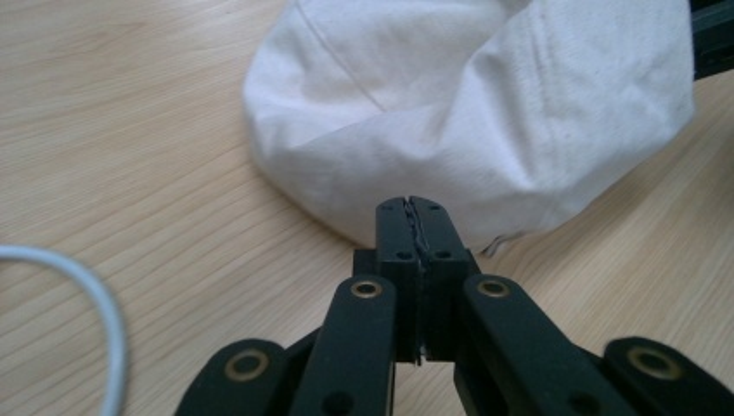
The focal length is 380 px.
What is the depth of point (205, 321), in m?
0.15
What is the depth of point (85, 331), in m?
0.14
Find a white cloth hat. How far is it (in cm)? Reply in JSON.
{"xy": [482, 106], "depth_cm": 13.2}
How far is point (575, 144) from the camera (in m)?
0.13
